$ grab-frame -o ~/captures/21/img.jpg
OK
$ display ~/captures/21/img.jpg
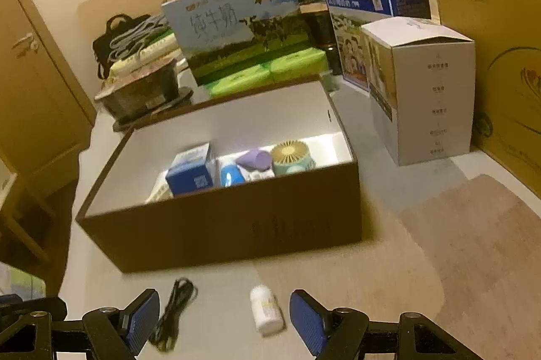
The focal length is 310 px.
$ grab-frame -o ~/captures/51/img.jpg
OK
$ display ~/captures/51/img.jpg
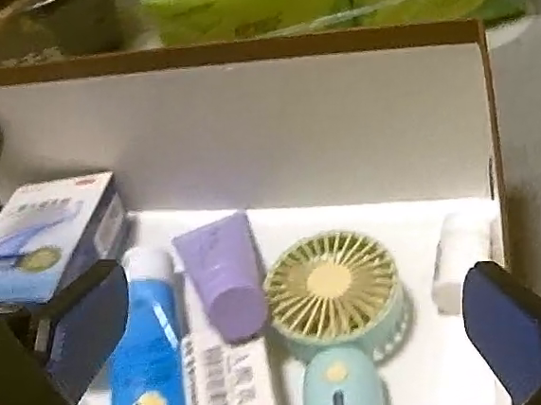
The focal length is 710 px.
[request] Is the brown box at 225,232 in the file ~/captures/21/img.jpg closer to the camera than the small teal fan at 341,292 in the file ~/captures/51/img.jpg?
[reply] no
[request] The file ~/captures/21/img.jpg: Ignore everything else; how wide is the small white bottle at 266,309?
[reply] about 3 centimeters
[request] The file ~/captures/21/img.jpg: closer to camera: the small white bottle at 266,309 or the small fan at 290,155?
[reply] the small white bottle
